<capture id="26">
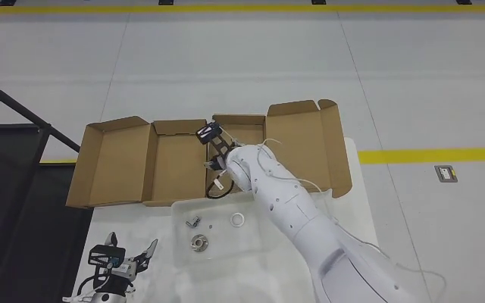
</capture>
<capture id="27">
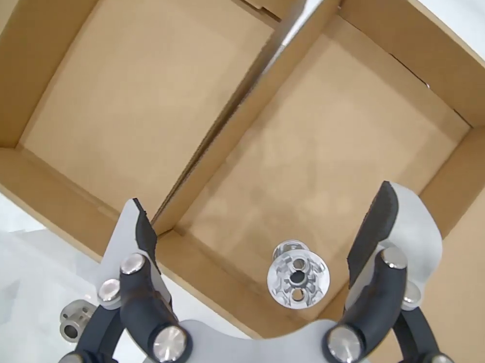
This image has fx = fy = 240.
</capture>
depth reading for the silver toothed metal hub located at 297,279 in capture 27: 21.5 cm
